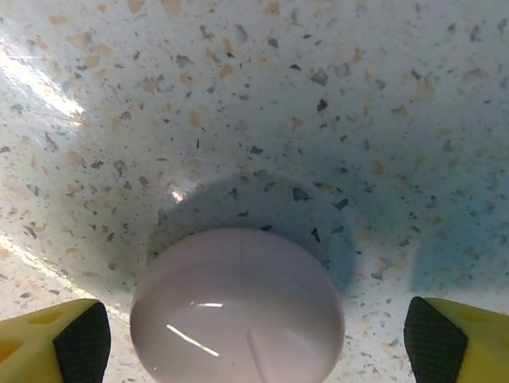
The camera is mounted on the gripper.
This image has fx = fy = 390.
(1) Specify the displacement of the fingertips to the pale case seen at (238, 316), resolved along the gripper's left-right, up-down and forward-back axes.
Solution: 0.4 centimetres left; 1.2 centimetres up; 1.1 centimetres back.
